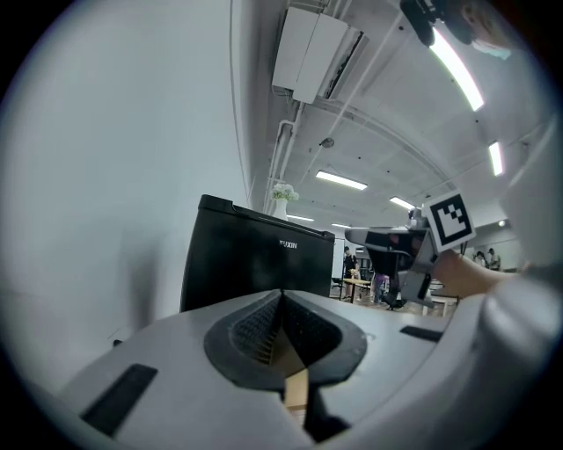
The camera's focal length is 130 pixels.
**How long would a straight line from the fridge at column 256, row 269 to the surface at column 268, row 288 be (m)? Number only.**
0.06

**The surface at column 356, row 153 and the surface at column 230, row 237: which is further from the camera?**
surface at column 356, row 153

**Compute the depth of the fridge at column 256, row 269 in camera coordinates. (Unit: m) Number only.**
0.27

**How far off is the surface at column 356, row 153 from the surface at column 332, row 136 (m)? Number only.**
0.78

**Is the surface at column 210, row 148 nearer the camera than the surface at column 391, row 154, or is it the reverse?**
surface at column 210, row 148

